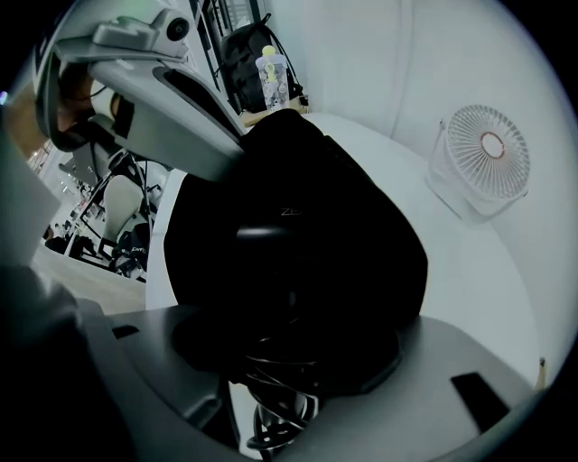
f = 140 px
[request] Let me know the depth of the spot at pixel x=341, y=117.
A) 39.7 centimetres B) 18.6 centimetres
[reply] A
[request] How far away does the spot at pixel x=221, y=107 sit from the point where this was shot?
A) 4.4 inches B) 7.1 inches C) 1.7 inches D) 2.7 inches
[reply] D
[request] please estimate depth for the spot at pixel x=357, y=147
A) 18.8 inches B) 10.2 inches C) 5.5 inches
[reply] B
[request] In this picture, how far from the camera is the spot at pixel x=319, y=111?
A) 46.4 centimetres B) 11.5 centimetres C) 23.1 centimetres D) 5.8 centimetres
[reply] A
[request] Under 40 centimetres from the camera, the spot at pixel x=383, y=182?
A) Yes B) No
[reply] A
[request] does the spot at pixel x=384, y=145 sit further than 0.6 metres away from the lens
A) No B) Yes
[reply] A
